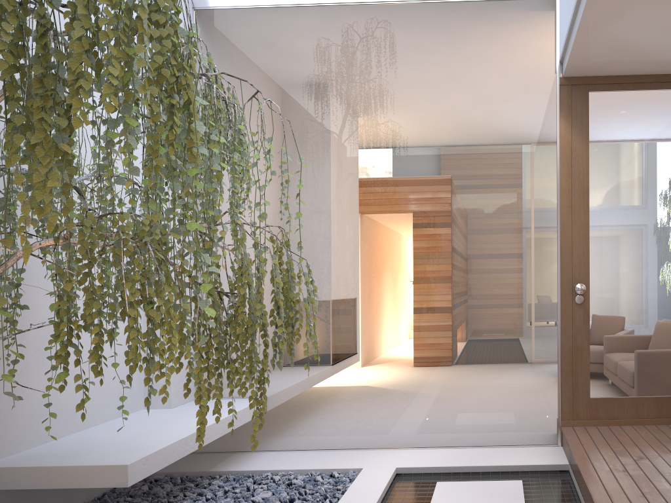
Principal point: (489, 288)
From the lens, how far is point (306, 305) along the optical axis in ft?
6.56

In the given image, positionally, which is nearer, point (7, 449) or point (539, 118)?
point (7, 449)

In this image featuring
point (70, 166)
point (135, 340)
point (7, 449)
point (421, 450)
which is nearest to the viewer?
point (70, 166)

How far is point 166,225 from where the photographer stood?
5.44 ft

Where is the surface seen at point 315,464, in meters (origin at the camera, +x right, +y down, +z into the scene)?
(-1.13, 1.15, 3.63)

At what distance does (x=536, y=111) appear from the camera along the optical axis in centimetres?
388

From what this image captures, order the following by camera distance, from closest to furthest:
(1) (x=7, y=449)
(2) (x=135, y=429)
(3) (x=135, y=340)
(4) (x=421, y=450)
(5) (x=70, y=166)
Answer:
(5) (x=70, y=166)
(3) (x=135, y=340)
(1) (x=7, y=449)
(2) (x=135, y=429)
(4) (x=421, y=450)

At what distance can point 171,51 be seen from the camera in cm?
134

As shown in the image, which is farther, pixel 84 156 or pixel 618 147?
pixel 618 147

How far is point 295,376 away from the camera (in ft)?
12.9

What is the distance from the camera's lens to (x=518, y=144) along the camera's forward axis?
12.7ft

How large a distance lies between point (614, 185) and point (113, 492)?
369 cm

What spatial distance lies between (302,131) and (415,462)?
8.00 ft

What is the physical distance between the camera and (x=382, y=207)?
3902 millimetres

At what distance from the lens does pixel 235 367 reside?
1853 mm

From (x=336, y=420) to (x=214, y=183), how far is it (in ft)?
8.48

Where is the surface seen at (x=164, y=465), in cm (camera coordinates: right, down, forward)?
(-160, 88, 274)

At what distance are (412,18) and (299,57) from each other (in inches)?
33.2

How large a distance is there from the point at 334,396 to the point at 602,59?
114 inches

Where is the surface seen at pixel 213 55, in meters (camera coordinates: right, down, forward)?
(-2.00, -1.65, 3.91)

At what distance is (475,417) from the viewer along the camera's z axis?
390 cm

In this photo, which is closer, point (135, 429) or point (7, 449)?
point (7, 449)

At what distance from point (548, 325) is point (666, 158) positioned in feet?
4.69
